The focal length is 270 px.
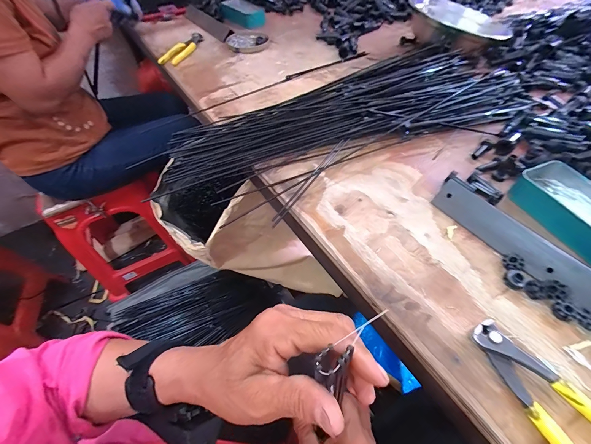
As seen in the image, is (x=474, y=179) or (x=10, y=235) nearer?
(x=474, y=179)

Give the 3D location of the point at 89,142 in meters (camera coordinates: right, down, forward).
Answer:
(-0.538, -0.208, 0.708)

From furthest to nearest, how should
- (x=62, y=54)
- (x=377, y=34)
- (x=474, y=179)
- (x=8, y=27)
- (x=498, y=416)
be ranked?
(x=377, y=34), (x=62, y=54), (x=8, y=27), (x=474, y=179), (x=498, y=416)

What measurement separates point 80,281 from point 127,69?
3.142 feet

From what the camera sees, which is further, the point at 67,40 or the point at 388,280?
the point at 67,40

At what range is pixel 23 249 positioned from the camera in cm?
131.1

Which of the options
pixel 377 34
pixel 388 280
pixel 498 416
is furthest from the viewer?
pixel 377 34

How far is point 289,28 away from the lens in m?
0.77

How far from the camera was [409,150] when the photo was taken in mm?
420

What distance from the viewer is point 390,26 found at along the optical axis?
0.75 meters

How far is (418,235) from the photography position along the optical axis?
32.5 cm

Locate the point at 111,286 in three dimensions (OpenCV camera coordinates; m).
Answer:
(-0.729, 0.256, 1.070)

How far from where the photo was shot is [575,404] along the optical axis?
212 millimetres

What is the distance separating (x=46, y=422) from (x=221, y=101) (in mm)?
513

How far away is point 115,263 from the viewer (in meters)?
1.25

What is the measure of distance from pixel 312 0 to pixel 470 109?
2.454ft

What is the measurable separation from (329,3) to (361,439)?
107.9 cm

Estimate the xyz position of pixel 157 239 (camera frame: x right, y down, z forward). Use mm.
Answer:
(-660, 83, 1296)

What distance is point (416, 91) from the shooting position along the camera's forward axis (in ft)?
1.55

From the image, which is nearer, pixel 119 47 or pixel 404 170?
pixel 404 170

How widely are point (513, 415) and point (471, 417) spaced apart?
0.102 feet

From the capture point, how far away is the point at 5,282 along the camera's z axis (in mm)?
1117

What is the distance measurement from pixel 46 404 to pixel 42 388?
0.051ft
